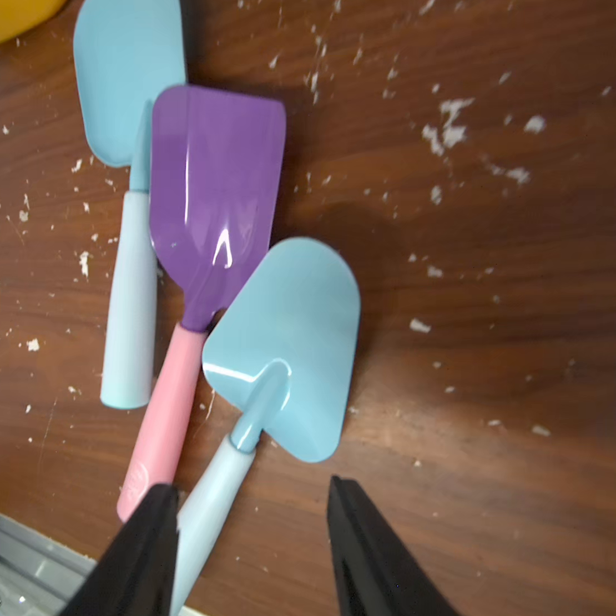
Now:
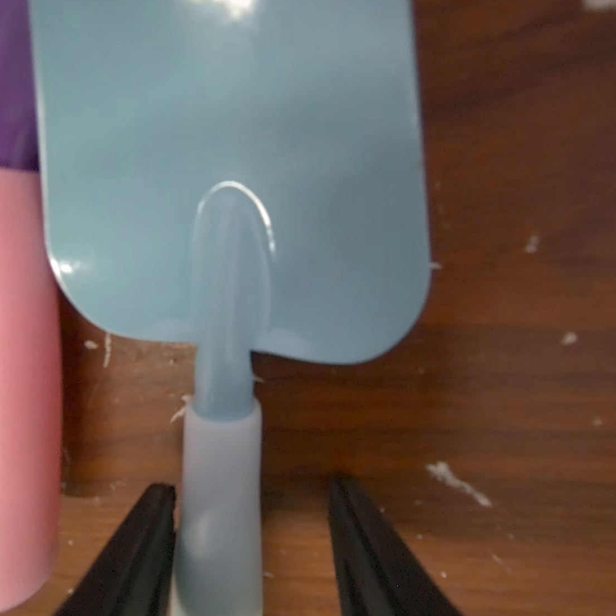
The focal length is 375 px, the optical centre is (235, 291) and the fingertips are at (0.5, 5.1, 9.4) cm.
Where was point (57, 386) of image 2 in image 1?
[186, 422]
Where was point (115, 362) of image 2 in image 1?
[211, 417]
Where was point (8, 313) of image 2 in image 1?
[178, 387]
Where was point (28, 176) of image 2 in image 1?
[201, 335]
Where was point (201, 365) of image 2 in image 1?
[240, 422]
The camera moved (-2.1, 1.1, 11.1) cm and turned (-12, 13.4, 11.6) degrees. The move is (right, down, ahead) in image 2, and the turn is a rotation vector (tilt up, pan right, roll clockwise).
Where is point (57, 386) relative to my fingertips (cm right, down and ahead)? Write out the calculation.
Match in image 1: (186, 422)
Lens distortion: small, but non-square pixels can throw off triangulation
Depth ≈ 9.1 cm
Right of the camera = (x - centre x) * depth / focal length = (57 - 235) * 9.1 / 375 = -4.3 cm
Down from the camera = (y - centre y) * depth / focal length = (386 - 291) * 9.1 / 375 = 2.3 cm
Offset = (right, down, depth) - fingertips = (-4.3, 2.3, 9.1) - (0.5, 5.1, 9.4) = (-4.8, -2.8, -0.3) cm
Between the fingers? no
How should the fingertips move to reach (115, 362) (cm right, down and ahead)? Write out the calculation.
Match in image 1: (211, 417)
Lens distortion: small, but non-square pixels can throw off triangulation
Depth ≈ 10.0 cm
Right of the camera = (x - centre x) * depth / focal length = (115 - 235) * 10.0 / 375 = -3.2 cm
Down from the camera = (y - centre y) * depth / focal length = (362 - 291) * 10.0 / 375 = 1.9 cm
Offset = (right, down, depth) - fingertips = (-3.2, 1.9, 10.0) - (0.5, 5.1, 9.4) = (-3.7, -3.2, 0.6) cm
Between the fingers? no
